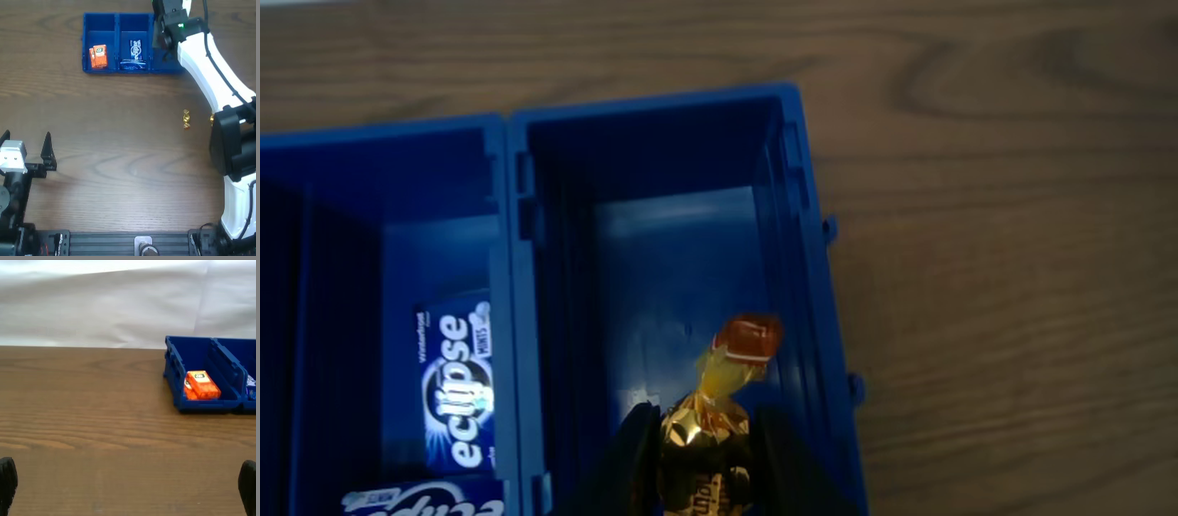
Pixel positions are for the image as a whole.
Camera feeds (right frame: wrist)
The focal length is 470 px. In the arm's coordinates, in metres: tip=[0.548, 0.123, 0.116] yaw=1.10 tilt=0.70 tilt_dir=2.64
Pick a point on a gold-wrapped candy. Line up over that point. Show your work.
Gold-wrapped candy: pixel (717, 408)
Going straight down, the gripper lands at: (717, 406)
Gap right in the picture ≈ 0.000 m
Gap up in the picture ≈ 0.001 m
Picture right, in the arm's axes = (cos(yaw), sin(yaw)) = (cos(1.10), sin(1.10)) = (0.454, 0.891)
Picture up, in the arm's axes = (-sin(yaw), cos(yaw)) = (-0.891, 0.454)
Move = gap right × picture right + gap up × picture up = 0.000 × (0.454, 0.891) + 0.001 × (-0.891, 0.454) = (-0.001, 0.000) m
New position = tip + move = (0.548, 0.123) + (-0.001, 0.000) = (0.547, 0.123) m
Length of the move = √((-0.001)² + 0.000²) = 0.001 m
Lined up before the move (within 0.02 m)? 0.001 < 0.02, so yes
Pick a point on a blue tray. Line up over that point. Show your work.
Blue tray: pixel (812, 288)
Going straight down, the gripper lands at: (717, 406)
Gap right in the picture ≈ 0.030 m
Gap up in the picture ≈ 0.032 m
Picture right, in the arm's axes = (cos(yaw), sin(yaw)) = (cos(1.10), sin(1.10)) = (0.454, 0.891)
Picture up, in the arm's axes = (-sin(yaw), cos(yaw)) = (-0.891, 0.454)
Move = gap right × picture right + gap up × picture up = 0.030 × (0.454, 0.891) + 0.032 × (-0.891, 0.454) = (-0.015, 0.041) m
New position = tip + move = (0.548, 0.123) + (-0.015, 0.041) = (0.533, 0.164) m
Length of the move = √((-0.015)² + 0.041²) = 0.044 m
Lined up before the move (within 0.02 m)? 0.044 ≥ 0.02, so no
